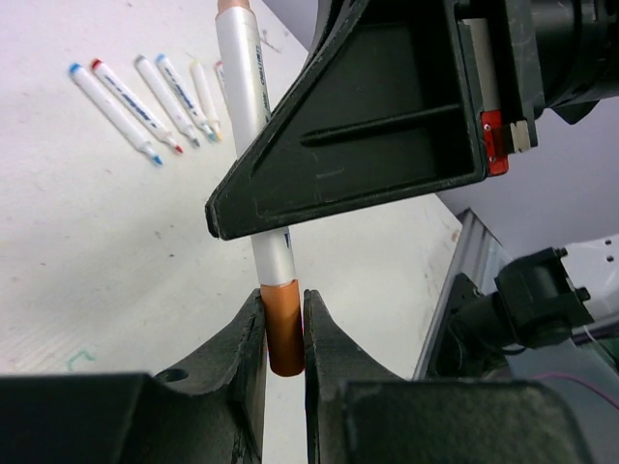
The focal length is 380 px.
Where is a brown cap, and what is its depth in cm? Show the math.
Position in the image: (282, 304)
Endpoints: (279, 286), (290, 375)
Size in pixels = sqrt((290 - 279)**2 + (375 - 286)**2) = 90 px
True size ~ 3.0 cm
Distance from the camera = focal length * true size / size in pixels = 380 * 3.0 / 90 = 12.7 cm
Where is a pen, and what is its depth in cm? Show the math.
Position in the image: (82, 77)
Endpoints: (71, 65), (162, 165)
Size in pixels = sqrt((162 - 71)**2 + (165 - 65)**2) = 135 px
True size ~ 11.7 cm
Distance from the camera = focal length * true size / size in pixels = 380 * 11.7 / 135 = 32.9 cm
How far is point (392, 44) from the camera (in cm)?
11.7
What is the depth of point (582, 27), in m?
0.125
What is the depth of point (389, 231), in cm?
50.4
